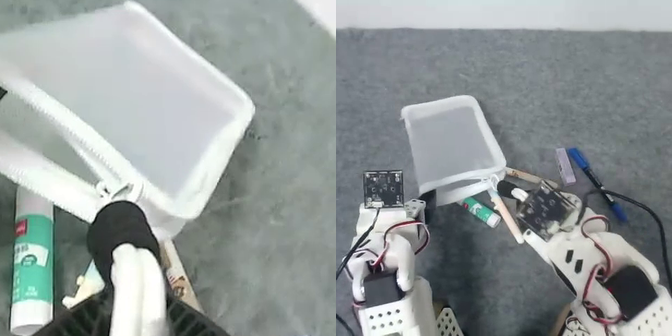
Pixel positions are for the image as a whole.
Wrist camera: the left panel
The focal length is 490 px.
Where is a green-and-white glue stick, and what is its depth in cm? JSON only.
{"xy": [32, 262], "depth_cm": 25.5}
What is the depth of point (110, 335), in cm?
11.4
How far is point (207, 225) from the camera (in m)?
0.321
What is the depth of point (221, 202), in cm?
34.1
